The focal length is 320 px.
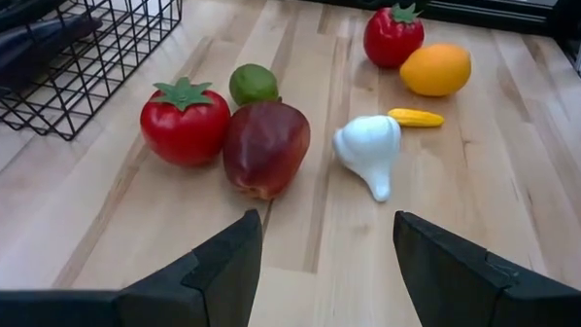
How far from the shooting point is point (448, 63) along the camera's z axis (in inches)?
12.91

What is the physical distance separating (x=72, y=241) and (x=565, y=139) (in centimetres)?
47.8

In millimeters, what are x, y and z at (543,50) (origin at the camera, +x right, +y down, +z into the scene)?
(374, -167, 450)

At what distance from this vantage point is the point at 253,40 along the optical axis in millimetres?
423

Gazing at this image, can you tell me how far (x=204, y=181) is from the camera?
0.274 m

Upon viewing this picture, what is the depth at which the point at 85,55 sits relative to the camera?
1.236 feet

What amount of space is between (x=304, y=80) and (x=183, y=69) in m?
0.143

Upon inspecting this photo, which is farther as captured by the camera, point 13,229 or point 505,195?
point 505,195

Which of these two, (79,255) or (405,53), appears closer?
(79,255)

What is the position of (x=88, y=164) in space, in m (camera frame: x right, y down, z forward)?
(-0.175, 0.001, 0.278)

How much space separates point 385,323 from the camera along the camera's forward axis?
20.6cm

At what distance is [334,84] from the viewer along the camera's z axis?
371 mm

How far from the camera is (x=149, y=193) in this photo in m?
0.263

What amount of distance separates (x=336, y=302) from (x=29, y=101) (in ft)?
1.149

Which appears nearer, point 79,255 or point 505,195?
point 79,255

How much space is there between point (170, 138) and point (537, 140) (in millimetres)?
366

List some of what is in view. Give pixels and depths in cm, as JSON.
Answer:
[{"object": "red tomato", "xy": [185, 121], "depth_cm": 23.7}]

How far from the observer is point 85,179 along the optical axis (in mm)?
269
